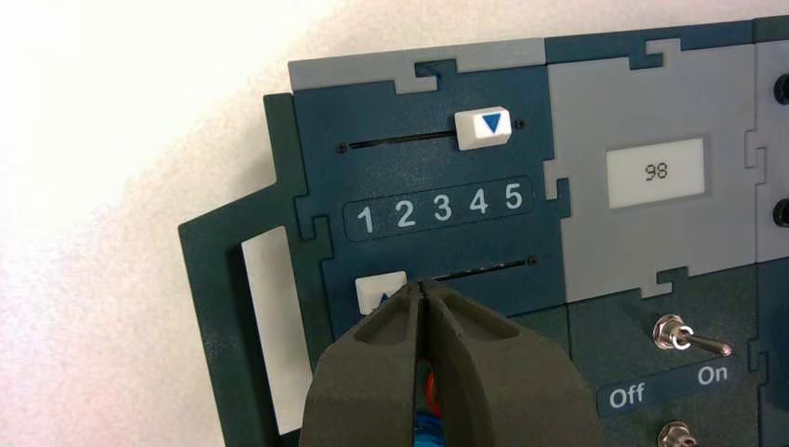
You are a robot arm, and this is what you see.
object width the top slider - 2 centimetres
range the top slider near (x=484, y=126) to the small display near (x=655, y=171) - 9 centimetres
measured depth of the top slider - 14 centimetres
